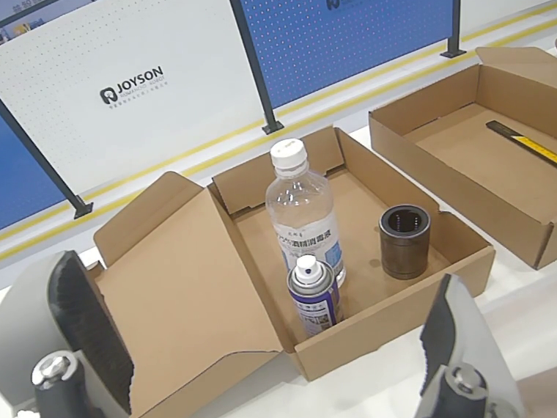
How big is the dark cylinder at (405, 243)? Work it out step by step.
Physical span ≈ 8.1 cm
Opposite edges: (405, 204), (405, 279)
Span in the image = 279 - 204 = 75 px
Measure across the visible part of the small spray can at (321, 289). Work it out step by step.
Physical span ≈ 4.1 cm
Opposite edges: (294, 301), (336, 283)
Span in the image = sqrt((336 - 294)^2 + (301 - 283)^2) = 46 px
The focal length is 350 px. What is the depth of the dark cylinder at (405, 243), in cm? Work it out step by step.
Depth = focal length * physical span / span in the image = 350 * 8.1 / 75 = 37.8 cm
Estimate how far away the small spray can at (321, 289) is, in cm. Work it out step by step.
Depth = focal length * physical span / span in the image = 350 * 4.1 / 46 = 31.2 cm
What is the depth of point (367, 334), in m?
0.326
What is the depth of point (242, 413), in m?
0.346
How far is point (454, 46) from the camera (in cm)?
244.3
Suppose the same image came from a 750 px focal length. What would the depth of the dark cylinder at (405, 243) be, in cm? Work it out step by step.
Depth = focal length * physical span / span in the image = 750 * 8.1 / 75 = 81.0 cm
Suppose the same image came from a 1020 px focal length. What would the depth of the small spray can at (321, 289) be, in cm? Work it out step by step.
Depth = focal length * physical span / span in the image = 1020 * 4.1 / 46 = 90.9 cm
